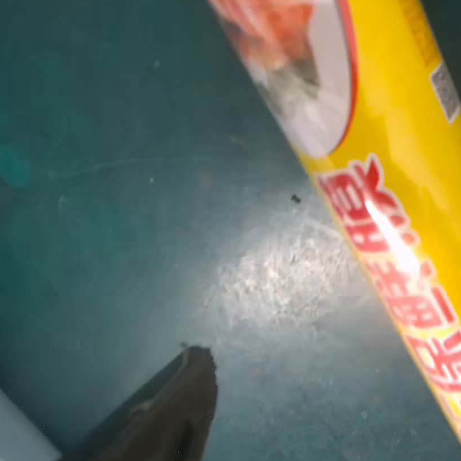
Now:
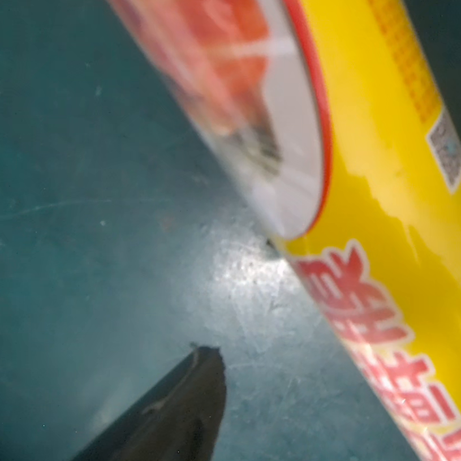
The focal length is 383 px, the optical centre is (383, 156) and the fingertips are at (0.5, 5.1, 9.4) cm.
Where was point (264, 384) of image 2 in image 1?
[284, 337]
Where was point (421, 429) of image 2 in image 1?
[425, 335]
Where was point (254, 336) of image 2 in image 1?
[277, 289]
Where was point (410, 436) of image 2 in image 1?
[416, 347]
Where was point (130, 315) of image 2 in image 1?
[169, 269]
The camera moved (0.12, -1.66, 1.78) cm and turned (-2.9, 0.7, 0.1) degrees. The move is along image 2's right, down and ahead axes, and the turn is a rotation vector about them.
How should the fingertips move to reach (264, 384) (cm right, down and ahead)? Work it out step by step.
In image 1: (284, 337)
Lens distortion: small
Corrected for the turn = (284, 337) rotated by (2.9, -0.7, -0.1) degrees = (282, 315)
Disparity in y = 315 − 384 = -69 px
Pixels from centre = 315 − 156 = 159 px
Depth = (focal length × move down − pixels from centre × move ahead) / disparity = (383 × (-1.66) − 159 × 1.78) / (-69) = (-635.78 − 283.02) / (-69) = -918.8 / (-69) = 13.3 cm
Right of the camera ≈ -4.2 cm
Down from the camera ≈ 7.4 cm
From the fingertips = (right, down, depth) − fingertips = (-4.2, 7.4, 13.3) − (0.5, 5.1, 9.4) = (-4.7, 2.3, 3.9) cm
Between the fingers? no
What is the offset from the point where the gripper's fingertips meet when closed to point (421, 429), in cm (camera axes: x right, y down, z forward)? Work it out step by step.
In image 1: (425, 335)
Lens distortion: small
Corrected for the turn = (425, 335) rotated by (2.9, -0.7, -0.1) degrees = (420, 312)
Disparity in y = 312 − 429 = -117 px
Pixels from centre = 312 − 156 = 156 px
Depth = (focal length × move down − pixels from centre × move ahead) / disparity = (383 × (-1.66) − 156 × 1.78) / (-117) = (-635.78 − 277.68) / (-117) = -913.46 / (-117) = 7.8 cm
Right of the camera ≈ 0.8 cm
Down from the camera ≈ 5.2 cm
From the fingertips = (right, down, depth) − fingertips = (0.8, 5.2, 7.8) − (0.5, 5.1, 9.4) = (0.3, 0.1, -1.6) cm
Between the fingers? yes
